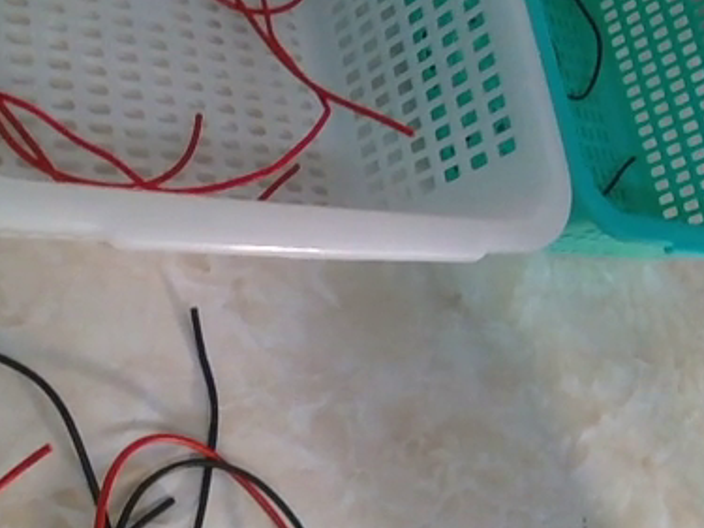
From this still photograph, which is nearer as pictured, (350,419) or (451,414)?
(350,419)

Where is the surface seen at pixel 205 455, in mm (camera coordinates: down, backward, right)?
(78, -293, -60)

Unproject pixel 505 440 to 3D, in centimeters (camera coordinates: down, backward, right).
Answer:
(9.5, -40.0, 8.2)

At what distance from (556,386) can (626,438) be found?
0.207ft

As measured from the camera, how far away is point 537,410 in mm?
423

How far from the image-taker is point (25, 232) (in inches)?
7.05

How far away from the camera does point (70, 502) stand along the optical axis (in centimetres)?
25.6

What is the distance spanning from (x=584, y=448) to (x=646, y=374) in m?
0.089

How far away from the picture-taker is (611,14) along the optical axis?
0.589 meters

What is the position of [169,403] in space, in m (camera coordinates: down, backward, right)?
(0.057, -0.293, -0.074)

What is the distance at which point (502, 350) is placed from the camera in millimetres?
423

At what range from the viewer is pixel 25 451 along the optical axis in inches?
9.96

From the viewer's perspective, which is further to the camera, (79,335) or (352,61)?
(352,61)

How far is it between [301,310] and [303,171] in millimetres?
71

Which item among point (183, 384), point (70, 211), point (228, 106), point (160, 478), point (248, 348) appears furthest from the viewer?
point (228, 106)

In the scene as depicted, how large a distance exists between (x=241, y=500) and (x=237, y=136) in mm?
168

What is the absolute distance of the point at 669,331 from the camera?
529 mm

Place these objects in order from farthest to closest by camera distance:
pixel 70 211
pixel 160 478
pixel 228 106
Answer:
pixel 228 106 > pixel 160 478 > pixel 70 211

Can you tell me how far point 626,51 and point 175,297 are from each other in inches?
16.42

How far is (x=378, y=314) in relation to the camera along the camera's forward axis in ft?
1.237

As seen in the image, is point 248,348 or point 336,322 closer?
point 248,348

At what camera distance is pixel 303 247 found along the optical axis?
0.747 feet

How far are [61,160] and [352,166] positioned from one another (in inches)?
5.81
